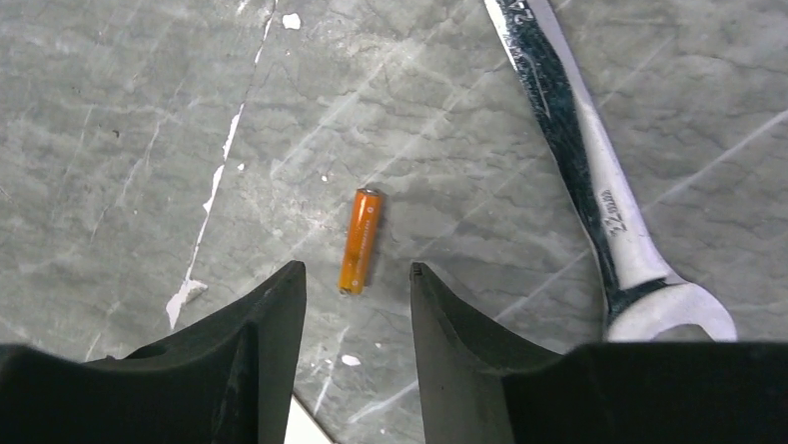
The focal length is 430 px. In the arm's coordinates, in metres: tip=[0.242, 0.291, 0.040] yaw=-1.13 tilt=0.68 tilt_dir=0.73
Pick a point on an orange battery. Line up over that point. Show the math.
Orange battery: at (369, 199)
Going straight down, the gripper lands at: (372, 248)
Offset right in the picture ≈ -0.001 m
Offset up in the picture ≈ 0.019 m
Picture right, in the arm's axes = (cos(yaw), sin(yaw)) = (cos(-1.13), sin(-1.13)) = (0.427, -0.904)
Picture up, in the arm's axes = (-sin(yaw), cos(yaw)) = (0.904, 0.427)
Move = offset right × picture right + offset up × picture up = -0.001 × (0.427, -0.904) + 0.019 × (0.904, 0.427) = (0.017, 0.009) m
New position = tip + move = (0.242, 0.291) + (0.017, 0.009) = (0.259, 0.300) m
Distance to move = √(0.017² + 0.009²) = 0.019 m
Lined up before the move (within 0.02 m)? 0.019 < 0.02, so yes
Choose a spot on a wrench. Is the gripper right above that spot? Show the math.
Wrench: at (656, 302)
Going straight down, the gripper lands at: (372, 248)
Offset right in the picture ≈ 0.103 m
Offset up in the picture ≈ -0.013 m
Picture right, in the arm's axes = (cos(yaw), sin(yaw)) = (cos(-1.13), sin(-1.13)) = (0.427, -0.904)
Picture up, in the arm's axes = (-sin(yaw), cos(yaw)) = (0.904, 0.427)
Move = offset right × picture right + offset up × picture up = 0.103 × (0.427, -0.904) + (-0.013) × (0.904, 0.427) = (0.032, -0.099) m
New position = tip + move = (0.242, 0.291) + (0.032, -0.099) = (0.274, 0.192) m
Distance to move = √(0.032² + (-0.099)²) = 0.104 m
Lined up (within 0.02 m)? 0.104 ≥ 0.02, so no
